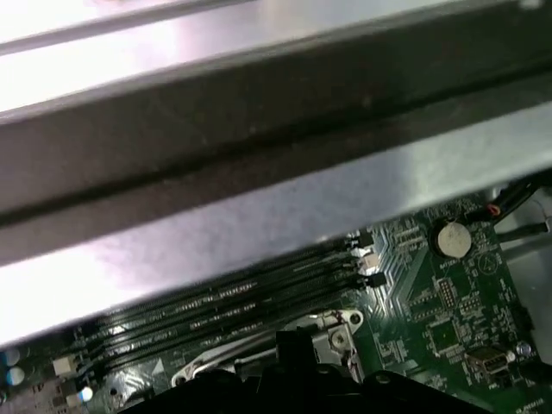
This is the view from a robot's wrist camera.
Question: need distance the surface at (29, 398) to the surface at (357, 392)
Report lengths in meters. Leave out the unit.
Answer: 0.159

Question: need distance the surface at (400, 338) to the surface at (375, 228)
Report lengths in meters. Leave out the unit.
Answer: 0.060

Question: need distance the surface at (530, 220) to the surface at (316, 90)
Report lengths in meters. Leave out the unit.
Answer: 0.245

